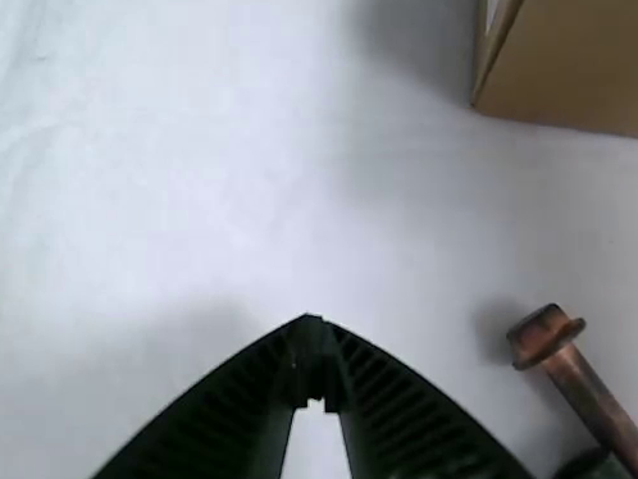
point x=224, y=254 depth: 167mm.
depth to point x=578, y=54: 148mm.
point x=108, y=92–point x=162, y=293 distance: 71mm.
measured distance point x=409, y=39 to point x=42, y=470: 168mm.
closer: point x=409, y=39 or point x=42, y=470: Point x=42, y=470.
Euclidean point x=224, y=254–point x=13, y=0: 121mm.
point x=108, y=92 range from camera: 190mm.
